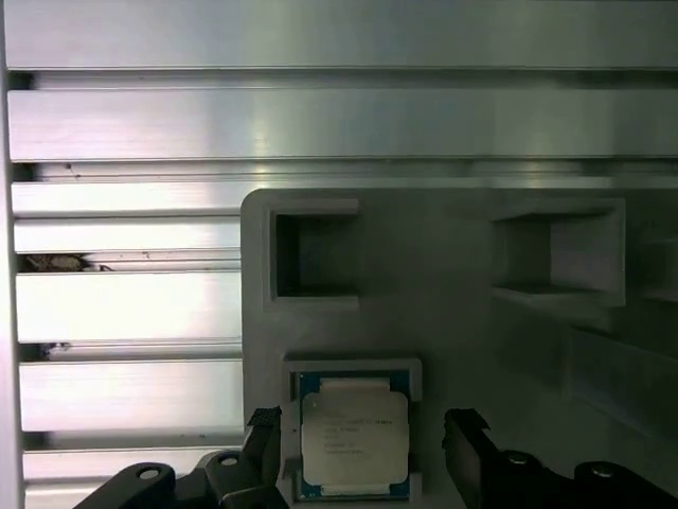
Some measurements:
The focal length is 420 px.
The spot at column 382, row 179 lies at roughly 18.7cm from the camera.
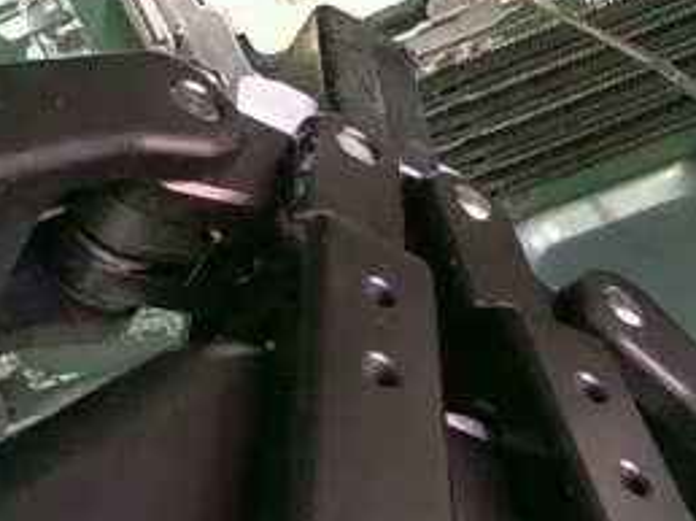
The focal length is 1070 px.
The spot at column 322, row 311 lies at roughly 8.8cm from the camera.
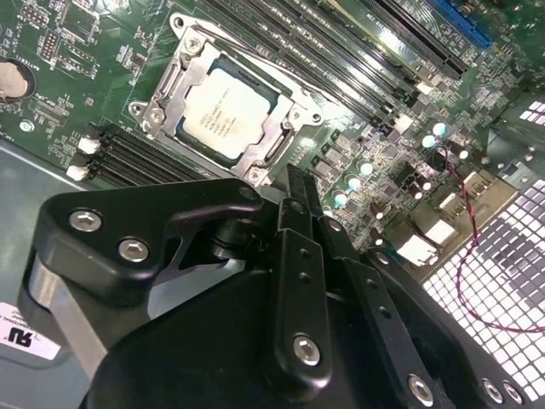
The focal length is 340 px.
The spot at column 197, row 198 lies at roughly 9.7cm from the camera.
